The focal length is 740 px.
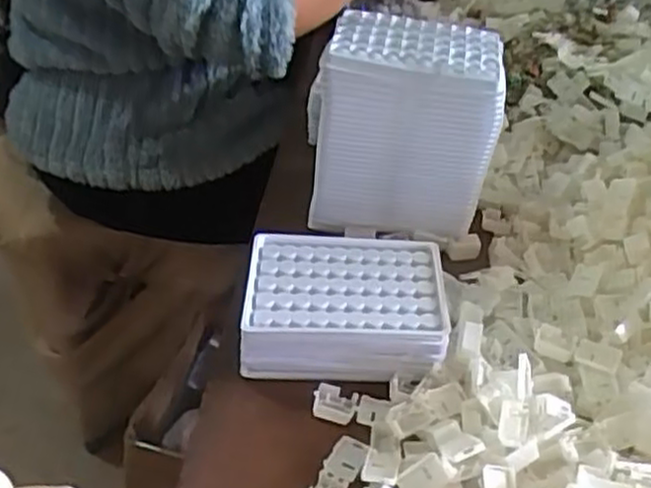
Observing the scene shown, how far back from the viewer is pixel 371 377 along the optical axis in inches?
19.40

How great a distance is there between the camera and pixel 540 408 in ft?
1.441

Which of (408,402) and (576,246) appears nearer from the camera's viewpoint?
(408,402)

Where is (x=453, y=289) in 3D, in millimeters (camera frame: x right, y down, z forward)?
(97, 35, 559)

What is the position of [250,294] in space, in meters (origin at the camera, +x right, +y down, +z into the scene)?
(-0.049, 0.033, 0.498)

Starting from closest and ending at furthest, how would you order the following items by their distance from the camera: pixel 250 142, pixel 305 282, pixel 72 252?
pixel 305 282 → pixel 250 142 → pixel 72 252

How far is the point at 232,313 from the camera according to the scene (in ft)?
3.692

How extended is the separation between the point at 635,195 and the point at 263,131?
0.469 meters

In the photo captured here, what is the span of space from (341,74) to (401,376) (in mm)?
211

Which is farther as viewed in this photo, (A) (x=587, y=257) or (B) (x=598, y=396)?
(A) (x=587, y=257)

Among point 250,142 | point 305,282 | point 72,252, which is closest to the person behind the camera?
point 305,282

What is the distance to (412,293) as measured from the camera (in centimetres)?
49.8

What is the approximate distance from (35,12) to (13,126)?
0.146 metres

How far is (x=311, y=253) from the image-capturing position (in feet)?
1.713

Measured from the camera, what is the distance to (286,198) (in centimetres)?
65.2

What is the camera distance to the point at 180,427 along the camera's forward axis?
3.052 ft

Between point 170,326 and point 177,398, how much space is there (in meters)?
0.154

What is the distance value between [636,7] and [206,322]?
0.733 meters

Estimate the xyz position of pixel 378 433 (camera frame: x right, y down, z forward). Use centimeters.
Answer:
(3.3, 11.9, 46.9)

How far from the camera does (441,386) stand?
1.534 ft

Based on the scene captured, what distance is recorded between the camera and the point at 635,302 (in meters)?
0.487

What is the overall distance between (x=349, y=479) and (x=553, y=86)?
0.462 meters

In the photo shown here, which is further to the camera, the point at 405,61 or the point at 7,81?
the point at 7,81
